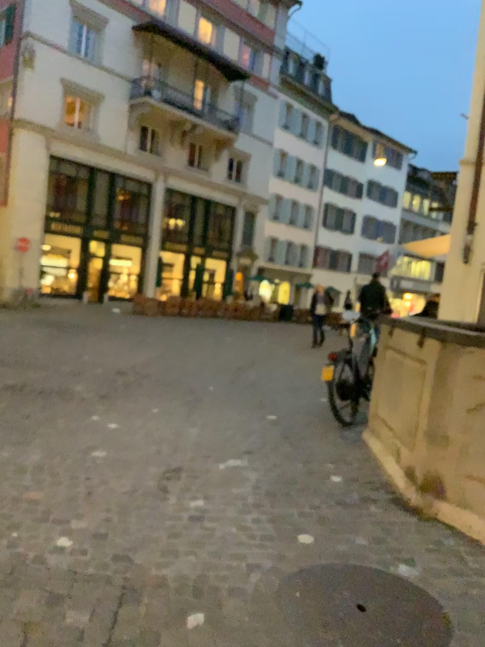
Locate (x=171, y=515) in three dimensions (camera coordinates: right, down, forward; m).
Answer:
(-0.39, 1.10, 3.00)

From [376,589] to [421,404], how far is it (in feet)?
4.43

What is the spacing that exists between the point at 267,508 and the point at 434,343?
1.41 meters

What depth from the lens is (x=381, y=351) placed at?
173 inches

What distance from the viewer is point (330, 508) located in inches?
127

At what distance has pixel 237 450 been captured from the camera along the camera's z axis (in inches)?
165

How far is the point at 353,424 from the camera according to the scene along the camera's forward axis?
493 cm

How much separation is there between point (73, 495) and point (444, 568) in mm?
2020

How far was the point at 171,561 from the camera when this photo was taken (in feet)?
8.34

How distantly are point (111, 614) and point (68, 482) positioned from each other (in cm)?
129

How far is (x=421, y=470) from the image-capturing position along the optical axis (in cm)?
339

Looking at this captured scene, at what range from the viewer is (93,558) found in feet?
8.20

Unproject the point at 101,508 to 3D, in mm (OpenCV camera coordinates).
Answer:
(-776, 1058, 3006)

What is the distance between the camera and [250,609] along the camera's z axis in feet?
7.29

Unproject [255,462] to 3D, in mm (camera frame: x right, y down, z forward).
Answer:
(99, 1060, 3947)

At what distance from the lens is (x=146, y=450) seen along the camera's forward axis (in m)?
4.03
